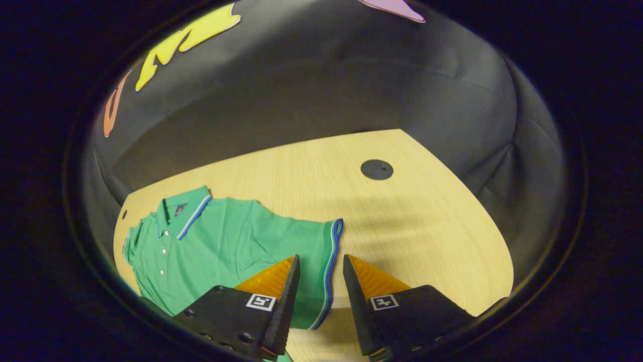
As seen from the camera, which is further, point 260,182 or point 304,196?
point 260,182

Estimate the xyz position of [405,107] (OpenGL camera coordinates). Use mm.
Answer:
(176, 189, -276)

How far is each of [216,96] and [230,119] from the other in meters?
0.066

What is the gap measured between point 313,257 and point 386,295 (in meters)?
0.100

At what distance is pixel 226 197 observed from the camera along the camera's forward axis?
0.777ft

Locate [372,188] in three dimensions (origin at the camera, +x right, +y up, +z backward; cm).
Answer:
(7.0, -0.5, -22.0)

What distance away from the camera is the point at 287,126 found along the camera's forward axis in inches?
11.82

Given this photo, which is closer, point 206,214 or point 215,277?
point 215,277

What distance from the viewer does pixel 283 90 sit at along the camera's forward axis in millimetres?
230

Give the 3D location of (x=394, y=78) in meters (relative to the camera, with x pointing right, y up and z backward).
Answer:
(0.135, 0.231, -0.217)

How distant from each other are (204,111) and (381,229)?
0.373 m

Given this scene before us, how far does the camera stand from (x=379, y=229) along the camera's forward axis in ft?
0.565

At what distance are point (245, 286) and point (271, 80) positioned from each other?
1.008 feet

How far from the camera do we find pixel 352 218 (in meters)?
0.188

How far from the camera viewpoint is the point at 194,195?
9.57 inches

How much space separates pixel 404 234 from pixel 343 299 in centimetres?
10.5

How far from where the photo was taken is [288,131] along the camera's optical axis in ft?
1.022

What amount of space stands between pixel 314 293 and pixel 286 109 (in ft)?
1.049

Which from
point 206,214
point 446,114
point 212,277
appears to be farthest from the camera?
point 446,114

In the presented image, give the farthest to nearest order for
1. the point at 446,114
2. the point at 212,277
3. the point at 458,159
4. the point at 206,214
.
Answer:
the point at 458,159, the point at 446,114, the point at 206,214, the point at 212,277

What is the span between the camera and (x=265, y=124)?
0.285m

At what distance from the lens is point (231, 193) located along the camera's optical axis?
24.9 centimetres

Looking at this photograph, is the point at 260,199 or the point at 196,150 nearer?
the point at 260,199
